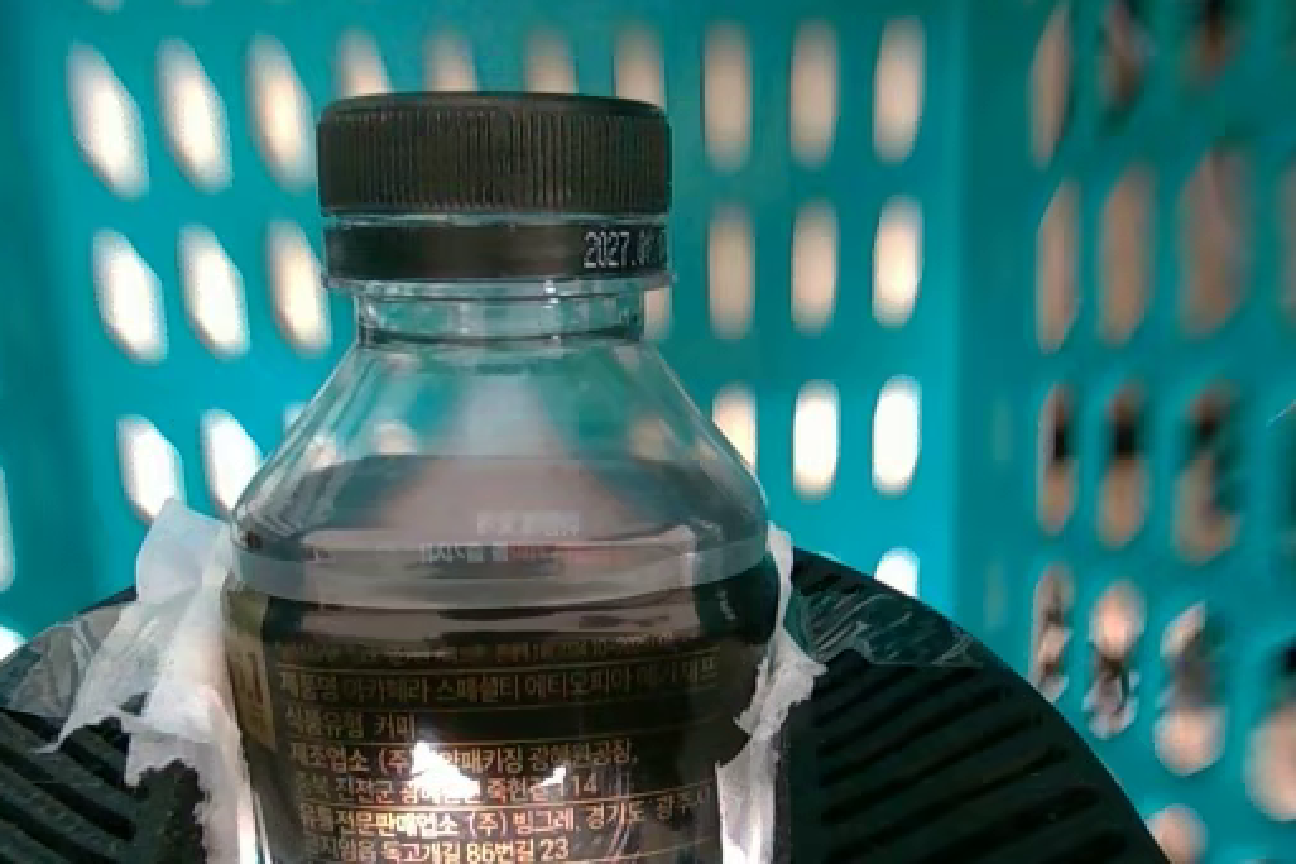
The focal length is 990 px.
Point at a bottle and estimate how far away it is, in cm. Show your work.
Location: (504, 592)
Endpoints: (228, 640), (769, 640)
Size in pixels = 769 - 228 = 541 px
Physical size: about 5.4 cm
Distance from the camera = focal length * physical size / size in pixels = 990 * 5.4 / 541 = 9.9 cm
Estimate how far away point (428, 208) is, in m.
0.091
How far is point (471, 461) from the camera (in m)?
0.095
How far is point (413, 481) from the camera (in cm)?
9.5
